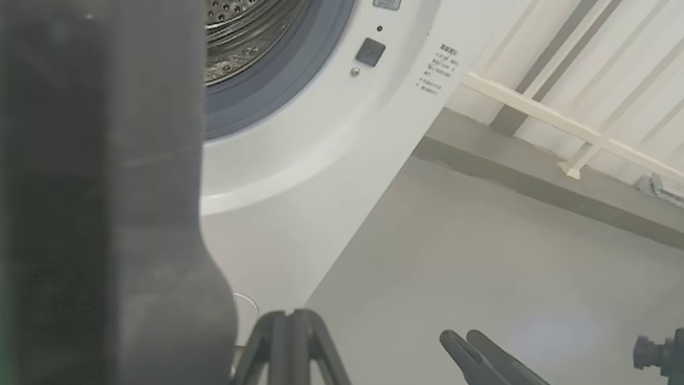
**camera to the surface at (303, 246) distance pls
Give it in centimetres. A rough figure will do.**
It's 62 centimetres away.

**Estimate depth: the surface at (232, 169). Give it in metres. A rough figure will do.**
Its depth is about 0.54 metres.

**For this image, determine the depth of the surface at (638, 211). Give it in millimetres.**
Estimated at 1735 millimetres.

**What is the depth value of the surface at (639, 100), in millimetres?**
It's roughly 1576 millimetres from the lens.

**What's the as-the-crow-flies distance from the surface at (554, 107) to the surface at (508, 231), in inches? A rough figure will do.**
Just about 16 inches.

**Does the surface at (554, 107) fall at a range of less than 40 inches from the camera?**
nope

